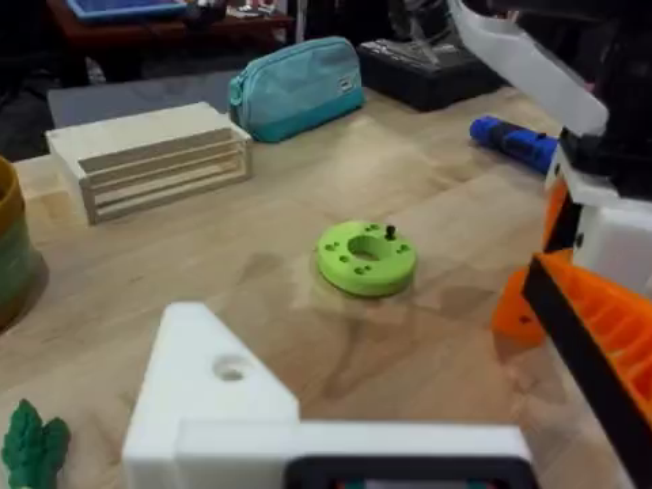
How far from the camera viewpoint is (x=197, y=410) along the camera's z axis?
0.092 meters

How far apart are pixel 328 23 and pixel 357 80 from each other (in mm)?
1668

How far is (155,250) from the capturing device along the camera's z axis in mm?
445

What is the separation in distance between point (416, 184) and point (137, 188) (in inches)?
12.29

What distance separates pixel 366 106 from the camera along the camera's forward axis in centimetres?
76.8

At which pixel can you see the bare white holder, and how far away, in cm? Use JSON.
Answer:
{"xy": [208, 387], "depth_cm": 9.7}

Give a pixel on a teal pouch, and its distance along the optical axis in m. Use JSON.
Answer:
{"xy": [295, 84], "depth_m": 0.640}

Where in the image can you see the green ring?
(366, 258)

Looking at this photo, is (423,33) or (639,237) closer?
(639,237)

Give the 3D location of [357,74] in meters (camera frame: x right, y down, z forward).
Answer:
(0.047, -0.252, 0.740)

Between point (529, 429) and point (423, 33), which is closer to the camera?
point (423, 33)

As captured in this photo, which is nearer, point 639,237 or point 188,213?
point 639,237

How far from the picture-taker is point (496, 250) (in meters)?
0.499

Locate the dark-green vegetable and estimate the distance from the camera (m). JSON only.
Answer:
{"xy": [34, 442], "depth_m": 0.266}

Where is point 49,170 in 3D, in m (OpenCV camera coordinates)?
(-0.308, -0.083, 0.536)

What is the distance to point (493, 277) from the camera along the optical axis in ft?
1.519

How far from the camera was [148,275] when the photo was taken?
1.369 ft

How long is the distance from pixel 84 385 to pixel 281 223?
0.787 feet

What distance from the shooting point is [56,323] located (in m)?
0.364

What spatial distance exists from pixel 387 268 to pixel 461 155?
29.9 cm

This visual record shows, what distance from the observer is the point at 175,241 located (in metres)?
0.459

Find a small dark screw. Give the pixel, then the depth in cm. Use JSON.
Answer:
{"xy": [390, 231], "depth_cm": 45.4}
